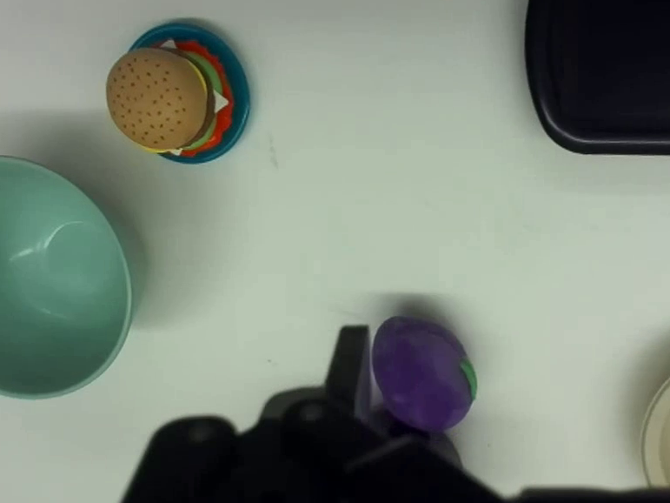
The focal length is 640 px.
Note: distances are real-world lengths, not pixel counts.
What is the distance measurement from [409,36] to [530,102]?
98 millimetres

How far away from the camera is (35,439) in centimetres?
59.8

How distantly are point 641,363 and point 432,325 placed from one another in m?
0.16

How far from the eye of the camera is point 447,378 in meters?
0.43

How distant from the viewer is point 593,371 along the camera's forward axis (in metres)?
0.47

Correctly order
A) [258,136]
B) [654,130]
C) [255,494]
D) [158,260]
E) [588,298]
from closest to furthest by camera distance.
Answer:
[255,494] < [654,130] < [588,298] < [258,136] < [158,260]

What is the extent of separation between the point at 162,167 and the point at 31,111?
0.367ft

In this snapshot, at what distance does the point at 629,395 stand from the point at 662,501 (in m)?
0.42

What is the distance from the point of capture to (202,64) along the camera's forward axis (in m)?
0.46

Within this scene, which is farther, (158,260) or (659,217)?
(158,260)

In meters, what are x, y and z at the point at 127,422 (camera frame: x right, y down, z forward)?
(-0.177, 0.148, 0.573)

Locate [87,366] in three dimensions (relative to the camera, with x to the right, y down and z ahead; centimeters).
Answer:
(-17.6, 8.3, 48.3)

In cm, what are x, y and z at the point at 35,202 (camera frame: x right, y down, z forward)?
(-22.2, -3.6, 51.2)

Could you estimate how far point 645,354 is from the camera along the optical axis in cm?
45.3

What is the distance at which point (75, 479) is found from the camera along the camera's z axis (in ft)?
1.96

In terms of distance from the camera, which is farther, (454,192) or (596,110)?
(454,192)

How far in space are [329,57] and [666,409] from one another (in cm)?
34.9

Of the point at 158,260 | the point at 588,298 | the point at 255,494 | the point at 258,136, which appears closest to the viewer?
the point at 255,494

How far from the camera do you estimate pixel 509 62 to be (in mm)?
441

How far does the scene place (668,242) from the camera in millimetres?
436

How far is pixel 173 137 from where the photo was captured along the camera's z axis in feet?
1.47

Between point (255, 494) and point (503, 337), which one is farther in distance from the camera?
point (503, 337)

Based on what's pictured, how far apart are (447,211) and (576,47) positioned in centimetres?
14.3
